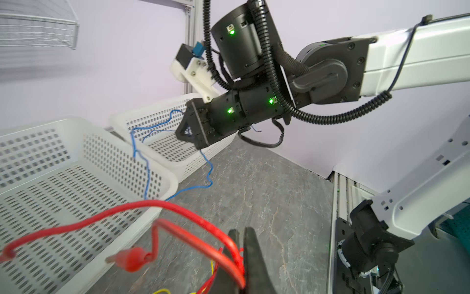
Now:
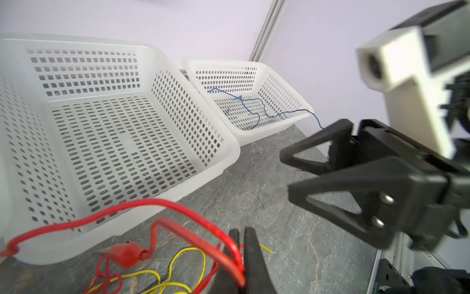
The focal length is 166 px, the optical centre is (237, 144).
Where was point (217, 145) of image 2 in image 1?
[158, 184]
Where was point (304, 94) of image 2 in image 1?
hidden
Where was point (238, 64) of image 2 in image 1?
[170, 101]
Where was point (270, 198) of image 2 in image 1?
[228, 210]
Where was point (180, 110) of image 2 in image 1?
[116, 165]
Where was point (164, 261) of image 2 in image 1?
out of view
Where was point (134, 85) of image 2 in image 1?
[63, 158]
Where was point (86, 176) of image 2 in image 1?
[19, 274]
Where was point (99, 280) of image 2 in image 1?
out of view
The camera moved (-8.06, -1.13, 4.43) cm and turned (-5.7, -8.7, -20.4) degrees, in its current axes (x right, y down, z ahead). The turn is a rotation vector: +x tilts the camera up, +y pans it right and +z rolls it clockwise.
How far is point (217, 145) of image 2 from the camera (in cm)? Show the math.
Match in image 1: (158, 184)
Lens distortion: small
With the camera's turn undone = (158, 184) rotated by (5.7, 8.7, 20.4) degrees = (182, 142)
Parallax in x = 182 - 217 = -35 px
Pixels from centre = 182 - 237 = -55 px
Depth = (focal length · move right - pixels from centre · move ahead) / parallax = (166 · (-8.06) - (-55) · 4.43) / (-35) = (-1337.96 - (-243.65)) / (-35) = -1094.31 / (-35) = 31.3 cm
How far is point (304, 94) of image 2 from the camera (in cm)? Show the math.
Match in image 1: hidden, so can't triangulate
Depth by eye ≈ 65.3 cm
